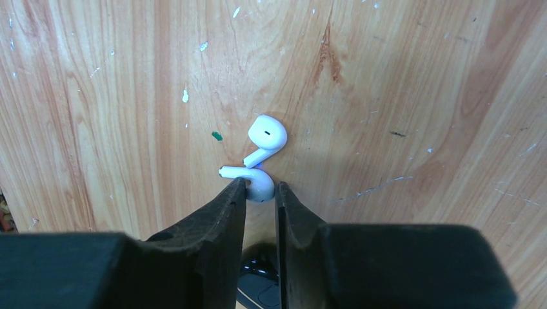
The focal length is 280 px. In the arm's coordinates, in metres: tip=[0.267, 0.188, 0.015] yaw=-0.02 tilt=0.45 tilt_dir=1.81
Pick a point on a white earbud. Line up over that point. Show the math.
White earbud: pixel (266, 131)
Spot straight below the gripper: (259, 186)
Offset right in the picture ≈ 0.004 m
Offset up in the picture ≈ 0.034 m
Picture right, in the arm's axes = (cos(yaw), sin(yaw)) = (cos(-0.02), sin(-0.02)) = (1.000, -0.020)
Picture up, in the arm's axes = (-sin(yaw), cos(yaw)) = (0.020, 1.000)
Move = offset right * picture right + offset up * picture up = 0.004 * (1.000, -0.020) + 0.034 * (0.020, 1.000) = (0.005, 0.034) m
New position = tip + move = (0.267, 0.188) + (0.005, 0.034) = (0.272, 0.222) m
Distance to move = sqrt(0.005^2 + 0.034^2) = 0.034 m
Already lined up (within 0.02 m)? 0.034 >= 0.02, so no
